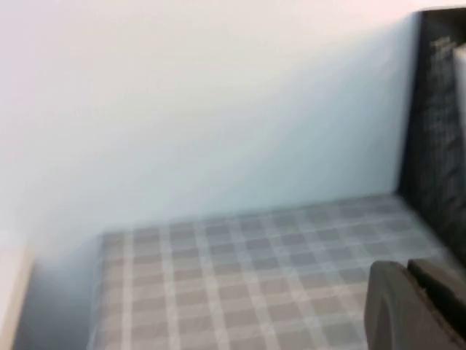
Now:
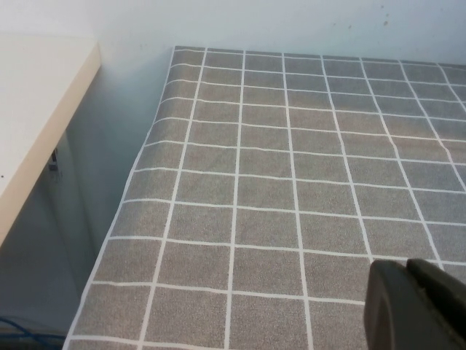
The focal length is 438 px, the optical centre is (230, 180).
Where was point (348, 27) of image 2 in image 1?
[251, 189]
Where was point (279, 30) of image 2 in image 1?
[194, 203]
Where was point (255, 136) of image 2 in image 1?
[188, 327]
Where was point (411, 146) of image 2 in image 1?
[322, 303]
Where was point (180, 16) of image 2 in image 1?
[103, 211]
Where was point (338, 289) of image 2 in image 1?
out of view
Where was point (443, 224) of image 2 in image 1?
out of view
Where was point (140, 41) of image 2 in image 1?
[69, 238]
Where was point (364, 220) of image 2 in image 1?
out of view
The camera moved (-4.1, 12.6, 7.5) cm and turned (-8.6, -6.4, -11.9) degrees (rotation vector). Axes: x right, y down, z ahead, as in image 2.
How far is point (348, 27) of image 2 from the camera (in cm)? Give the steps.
Match in image 1: (251, 189)
Lens distortion: small
Corrected for the turn = (251, 189) rotated by (8.6, 6.4, 11.9) degrees = (305, 132)
Shift in y = 132 - 27 = 105 px
Pixels from centre = 132 - 180 = -48 px
Depth = (focal length · move down - pixels from centre · move ahead) / shift = (438 · 12.6 - (-48) · 7.5) / 105 = (5518.8 - (-360)) / 105 = 5878.8 / 105 = 56.0 cm
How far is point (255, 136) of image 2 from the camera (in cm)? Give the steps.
Match in image 1: (188, 327)
Lens distortion: small
Corrected for the turn = (188, 327) rotated by (8.6, 6.4, 11.9) degrees = (216, 250)
Shift in y = 250 - 136 = 114 px
Pixels from centre = 250 - 180 = 70 px
Depth = (focal length · move down - pixels from centre · move ahead) / shift = (438 · 12.6 - 70 · 7.5) / 114 = (5518.8 - 525) / 114 = 4993.8 / 114 = 43.8 cm
